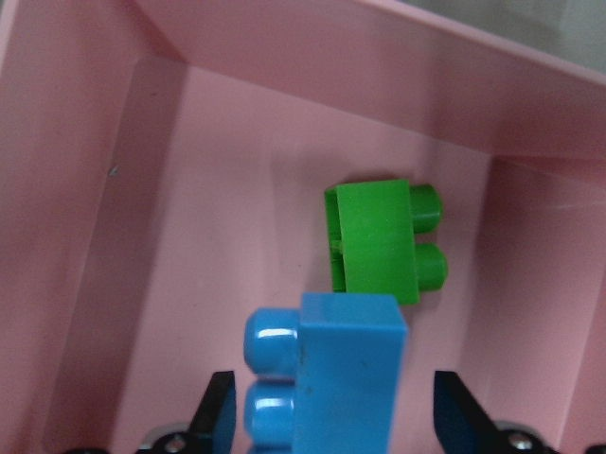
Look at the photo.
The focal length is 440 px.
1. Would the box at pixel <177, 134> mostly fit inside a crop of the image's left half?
Yes.
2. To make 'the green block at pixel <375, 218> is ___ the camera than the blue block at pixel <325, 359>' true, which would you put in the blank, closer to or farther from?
Farther from.
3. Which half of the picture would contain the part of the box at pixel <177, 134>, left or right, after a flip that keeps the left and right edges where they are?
Left.
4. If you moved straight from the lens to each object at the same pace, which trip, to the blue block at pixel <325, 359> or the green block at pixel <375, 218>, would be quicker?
The blue block.
